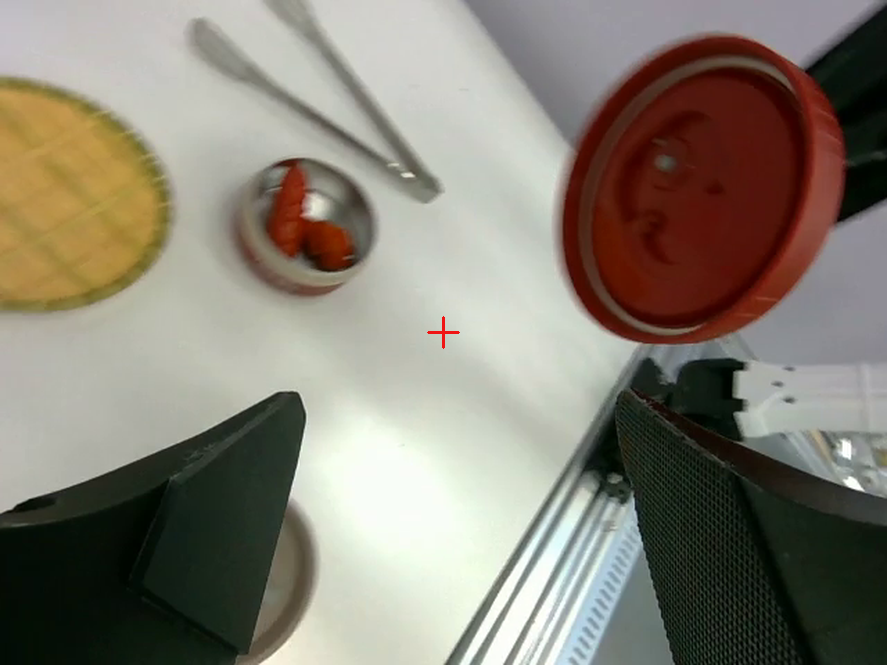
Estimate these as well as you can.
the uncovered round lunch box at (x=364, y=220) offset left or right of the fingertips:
8 centimeters to the left
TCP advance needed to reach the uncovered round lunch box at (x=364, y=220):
31 centimeters
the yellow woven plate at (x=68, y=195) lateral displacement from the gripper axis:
29 centimeters to the left
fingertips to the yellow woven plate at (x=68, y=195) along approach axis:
25 centimeters
